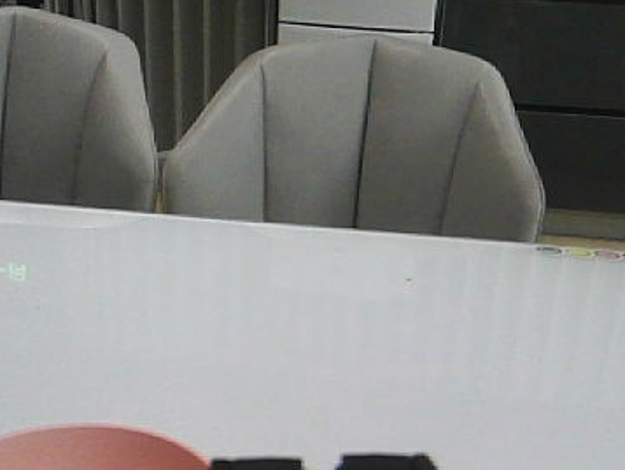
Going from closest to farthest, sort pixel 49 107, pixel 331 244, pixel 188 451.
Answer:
1. pixel 188 451
2. pixel 331 244
3. pixel 49 107

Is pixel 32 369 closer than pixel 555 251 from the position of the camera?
Yes

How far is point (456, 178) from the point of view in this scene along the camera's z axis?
107.0 cm

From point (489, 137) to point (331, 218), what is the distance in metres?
0.230

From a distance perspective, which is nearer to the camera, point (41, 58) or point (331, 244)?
point (331, 244)

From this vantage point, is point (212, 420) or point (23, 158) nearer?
point (212, 420)

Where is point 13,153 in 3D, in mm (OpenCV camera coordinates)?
(-404, -109, 1173)

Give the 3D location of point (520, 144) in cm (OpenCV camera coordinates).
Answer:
(24.6, -10.6, 102.4)

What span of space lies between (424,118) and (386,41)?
0.134 meters

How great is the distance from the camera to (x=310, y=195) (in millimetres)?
1131

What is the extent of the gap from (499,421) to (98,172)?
0.718 meters

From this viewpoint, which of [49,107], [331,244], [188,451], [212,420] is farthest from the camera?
[49,107]

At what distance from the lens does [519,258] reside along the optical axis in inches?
32.06

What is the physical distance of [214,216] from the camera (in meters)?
1.085

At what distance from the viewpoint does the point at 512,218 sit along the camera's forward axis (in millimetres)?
1001

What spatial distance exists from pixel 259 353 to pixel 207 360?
38mm

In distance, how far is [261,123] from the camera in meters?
1.122

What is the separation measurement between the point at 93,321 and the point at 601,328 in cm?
39.2

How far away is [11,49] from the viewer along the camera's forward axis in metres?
1.176

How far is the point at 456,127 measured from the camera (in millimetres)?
1079

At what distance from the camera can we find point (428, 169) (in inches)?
43.01

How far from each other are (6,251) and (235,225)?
0.221m

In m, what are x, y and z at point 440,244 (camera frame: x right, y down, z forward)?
(0.126, 0.010, 0.844)
